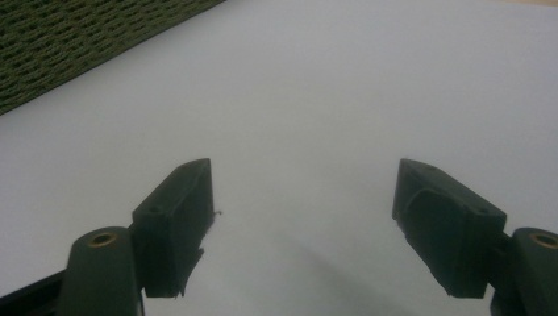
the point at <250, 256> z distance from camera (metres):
0.156
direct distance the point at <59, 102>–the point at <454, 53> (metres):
0.393
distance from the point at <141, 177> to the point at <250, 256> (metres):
0.106
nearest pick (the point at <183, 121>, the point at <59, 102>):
point at <183, 121>
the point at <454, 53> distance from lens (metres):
0.261
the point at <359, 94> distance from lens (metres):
0.238
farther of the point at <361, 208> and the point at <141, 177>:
point at <141, 177>
